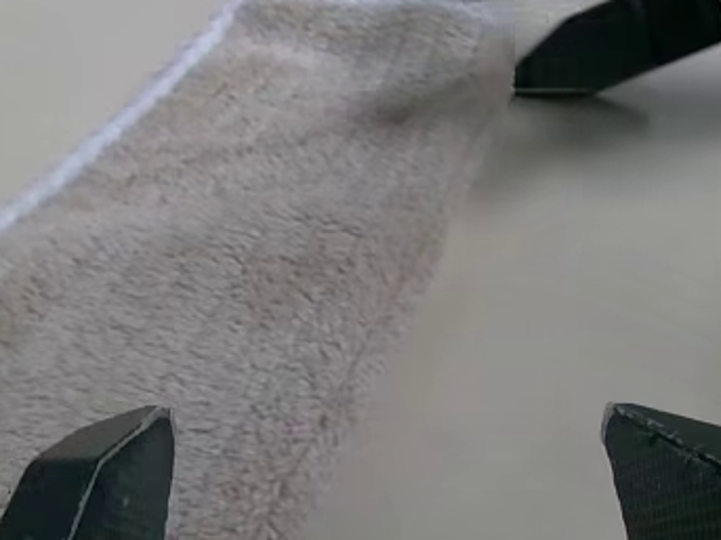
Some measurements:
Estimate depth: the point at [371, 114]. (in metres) The point at [371, 114] sits about 0.263 metres away.
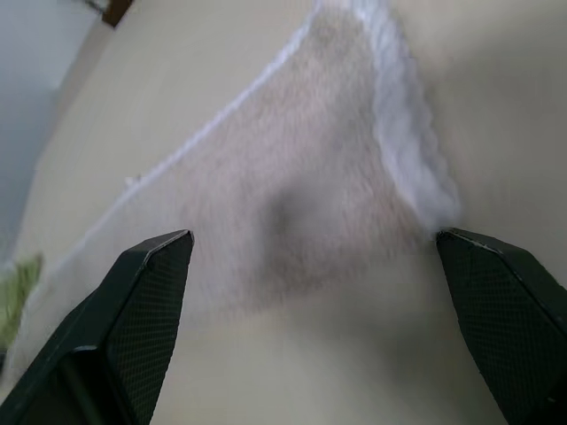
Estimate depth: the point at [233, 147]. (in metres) The point at [233, 147] sits about 0.165 metres away.
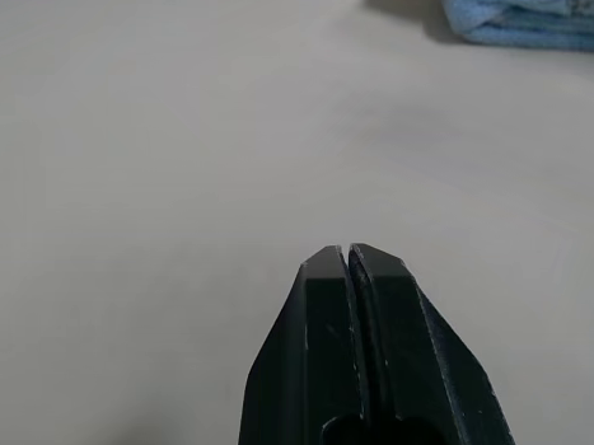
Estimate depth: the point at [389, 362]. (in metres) The point at [389, 362] sits about 0.063 metres away.
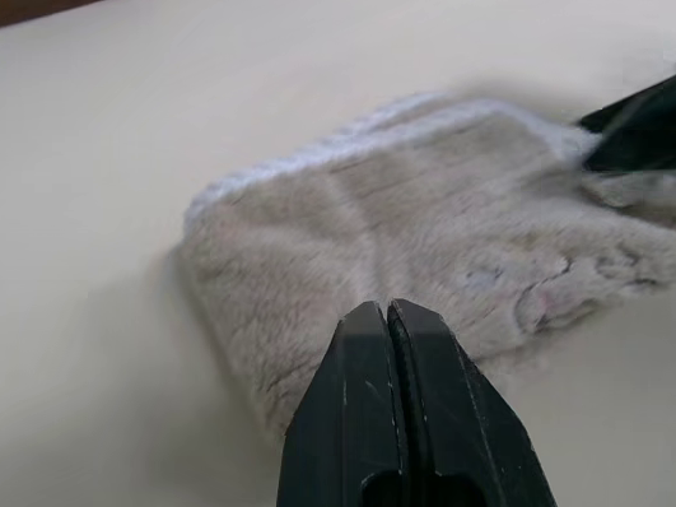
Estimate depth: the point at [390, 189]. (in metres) The point at [390, 189] sits about 0.178 metres away.
